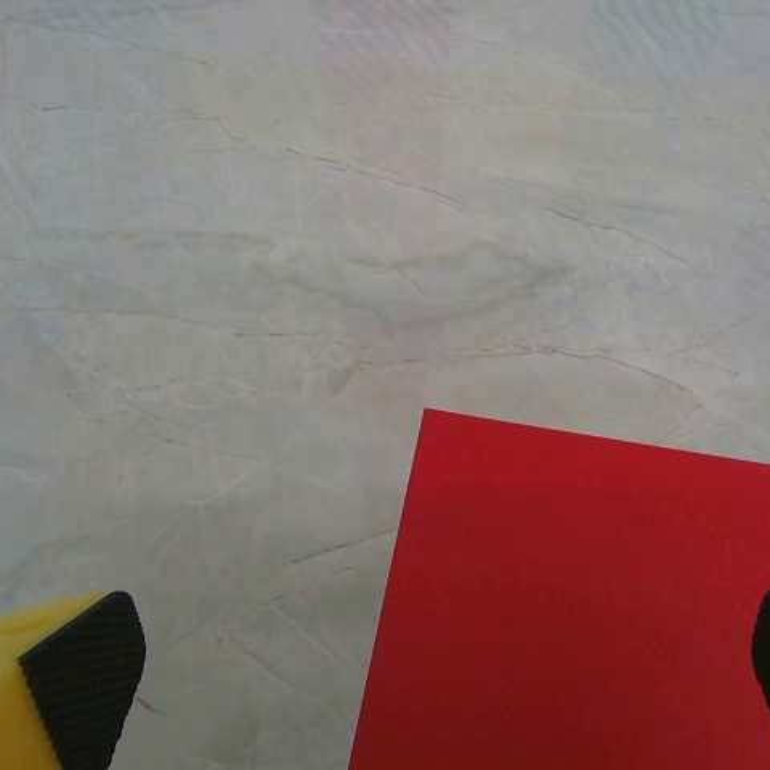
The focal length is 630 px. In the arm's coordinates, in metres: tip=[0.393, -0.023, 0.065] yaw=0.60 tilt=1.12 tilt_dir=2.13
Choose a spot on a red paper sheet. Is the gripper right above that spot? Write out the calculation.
Red paper sheet: pixel (579, 578)
Going straight down, the gripper lands at: (427, 699)
Offset right in the picture ~ 0.035 m
Offset up in the picture ~ 0.027 m
Picture right, in the arm's axes = (cos(yaw), sin(yaw)) = (cos(0.60), sin(0.60)) = (0.825, 0.565)
Picture up, in the arm's axes = (-sin(yaw), cos(yaw)) = (-0.565, 0.825)
Move = offset right * picture right + offset up * picture up = 0.035 * (0.825, 0.565) + 0.027 * (-0.565, 0.825) = (0.014, 0.042) m
Target = tip + move = (0.393, -0.023) + (0.014, 0.042) = (0.407, 0.019) m
Length of the move = sqrt(0.014**2 + 0.042**2) = 0.044 m
Lined up (within 0.02 m)? 0.044 >= 0.02, so no
